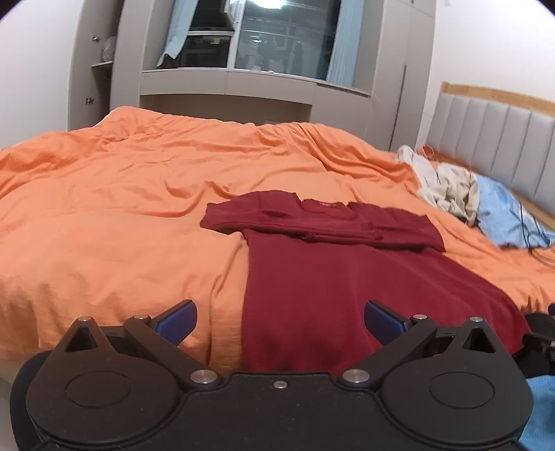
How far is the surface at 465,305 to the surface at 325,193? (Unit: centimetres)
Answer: 54.9 cm
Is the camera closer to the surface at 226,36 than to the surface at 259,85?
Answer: no
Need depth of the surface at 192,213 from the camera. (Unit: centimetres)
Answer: 54.9 cm
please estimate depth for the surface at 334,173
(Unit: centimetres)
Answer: 96.9 cm
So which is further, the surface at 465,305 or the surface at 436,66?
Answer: the surface at 436,66
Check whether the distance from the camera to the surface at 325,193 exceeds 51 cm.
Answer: yes
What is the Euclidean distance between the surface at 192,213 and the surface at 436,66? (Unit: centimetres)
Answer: 239.4 cm
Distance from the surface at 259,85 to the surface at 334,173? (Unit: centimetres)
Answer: 122.0 cm
